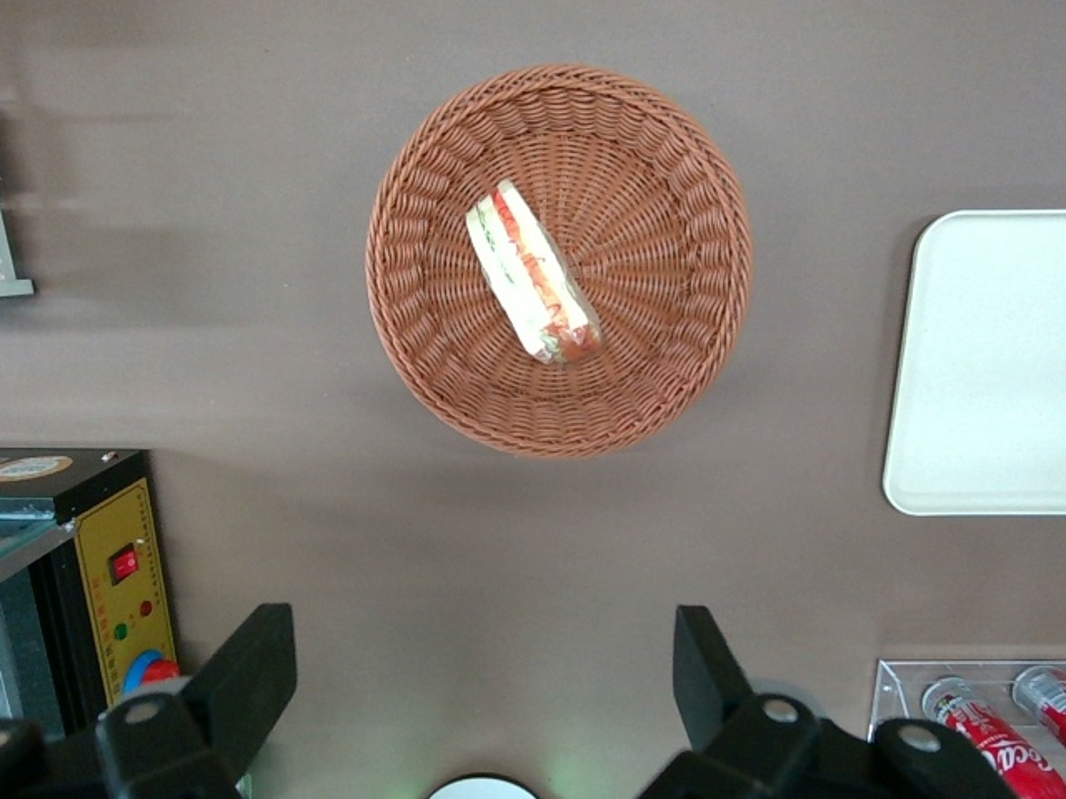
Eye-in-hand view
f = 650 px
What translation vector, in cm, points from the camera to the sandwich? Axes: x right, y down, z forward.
[-0.5, -9.2, 44.8]

